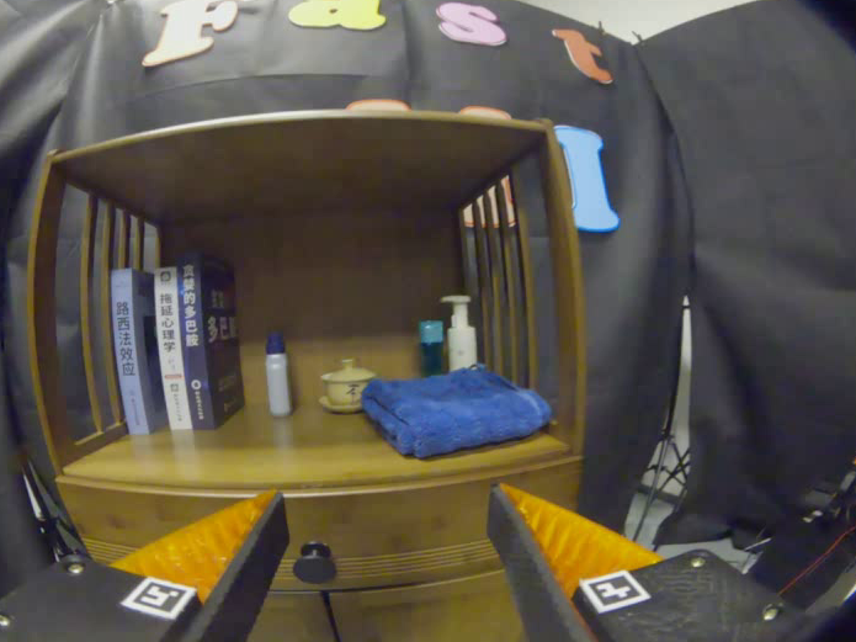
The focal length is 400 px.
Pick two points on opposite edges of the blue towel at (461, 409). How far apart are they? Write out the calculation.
True size ≈ 18.1 cm
Opposite edges: (376, 422), (543, 398)
Size in pixels = √((543 − 376)² + (422 − 398)²) = 169 px
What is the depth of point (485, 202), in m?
0.564
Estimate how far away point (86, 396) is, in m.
0.590
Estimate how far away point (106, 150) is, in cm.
29.4
